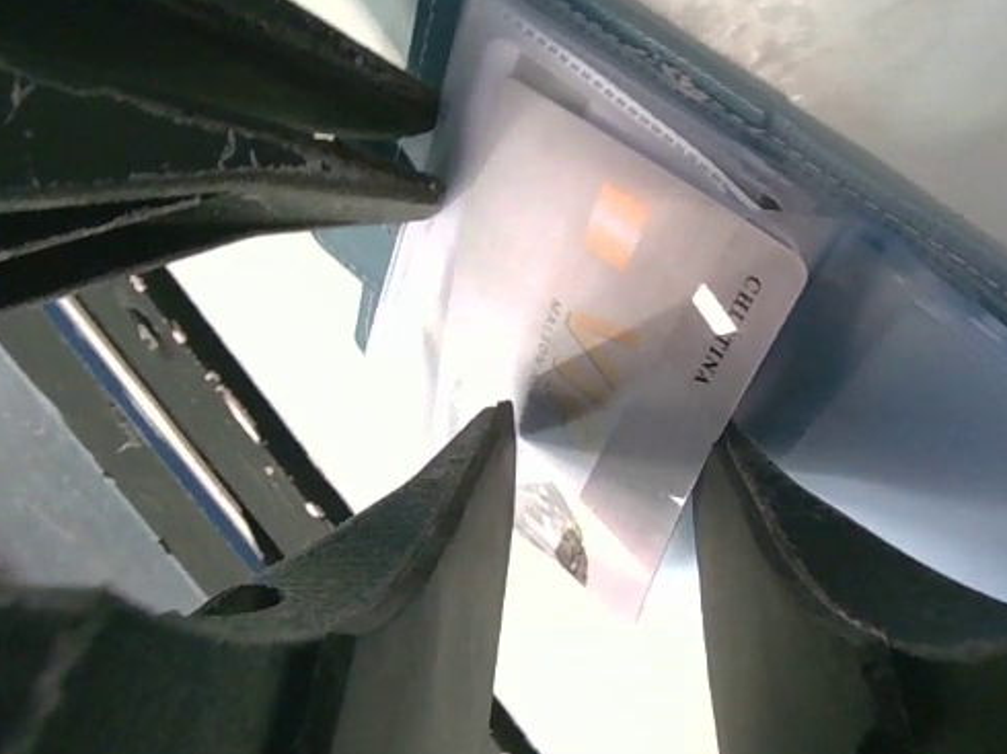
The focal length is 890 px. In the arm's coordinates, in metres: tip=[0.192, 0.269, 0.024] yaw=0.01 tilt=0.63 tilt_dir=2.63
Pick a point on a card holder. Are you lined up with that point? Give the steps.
Card holder: pixel (956, 416)
Spot straight below the gripper: (600, 425)
Gap right in the image ≈ 0.052 m
Gap up in the image ≈ 0.014 m
Image right, in the arm's axes = (cos(yaw), sin(yaw)) = (cos(0.01), sin(0.01)) = (1.000, 0.010)
Image up, in the arm's axes = (-sin(yaw), cos(yaw)) = (-0.010, 1.000)
Move = gap right × image right + gap up × image up = 0.052 × (1.000, 0.010) + 0.014 × (-0.010, 1.000) = (0.052, 0.015) m
Target = tip + move = (0.192, 0.269) + (0.052, 0.015) = (0.244, 0.284) m
Length of the move = √(0.052² + 0.015²) = 0.054 m
Lined up (within 0.02 m)? 0.054 ≥ 0.02, so no
